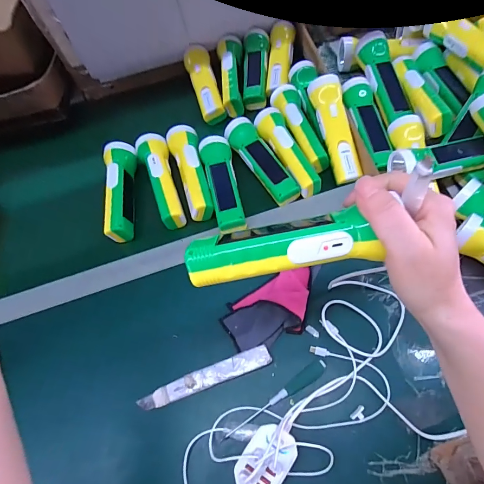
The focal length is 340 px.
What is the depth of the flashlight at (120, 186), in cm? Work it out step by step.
Edges: (120, 141), (120, 243)
Physical size parallel to the image plane ≈ 16.6 cm
Apparent size = 243 − 141 = 102 px
Distance from the camera = focal length × physical size ÷ apparent size = 340 × 16.6 ÷ 102 = 55.3 cm
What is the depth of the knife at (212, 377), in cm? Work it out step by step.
Edges: (138, 405), (269, 353)
Physical size parallel to the image plane ≈ 18.2 cm
Apparent size = √((269 − 138)² + (405 − 353)²) = 141 px
Distance from the camera = focal length × physical size ÷ apparent size = 340 × 18.2 ÷ 141 = 43.9 cm
